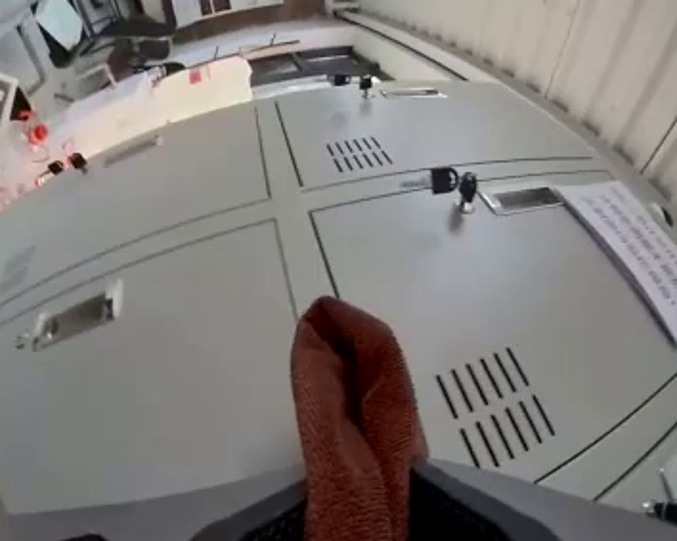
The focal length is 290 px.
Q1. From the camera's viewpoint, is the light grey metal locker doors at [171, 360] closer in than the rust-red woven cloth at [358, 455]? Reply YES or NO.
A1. NO

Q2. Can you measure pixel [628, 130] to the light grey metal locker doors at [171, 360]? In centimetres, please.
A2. 184.6

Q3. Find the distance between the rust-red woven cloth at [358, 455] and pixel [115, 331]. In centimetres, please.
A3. 22.5

